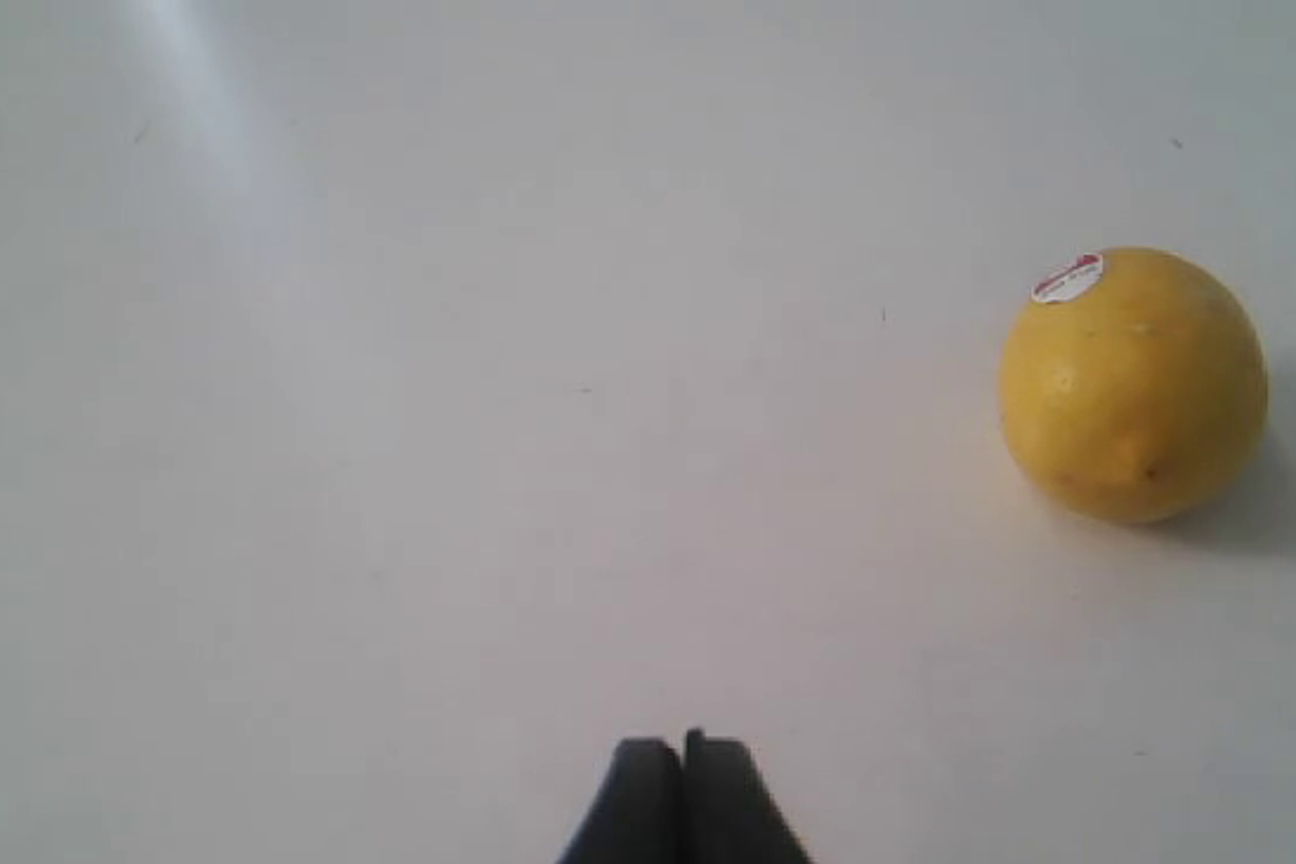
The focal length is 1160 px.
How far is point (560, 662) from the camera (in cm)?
26.0
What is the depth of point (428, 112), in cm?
42.9
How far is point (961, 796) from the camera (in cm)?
23.0
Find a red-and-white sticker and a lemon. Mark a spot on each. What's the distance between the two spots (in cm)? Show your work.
Red-and-white sticker: pixel (1075, 277), depth: about 25.4 cm
Lemon: pixel (1131, 371), depth: about 23.5 cm
Difference in the image plane: about 2.3 cm
Depth difference = 25.4 - 23.5 = 1.9 cm
Distance = sqrt(difference in the image plane^2 + depth difference^2) = sqrt(2.3^2 + 1.9^2) = 3.0 cm
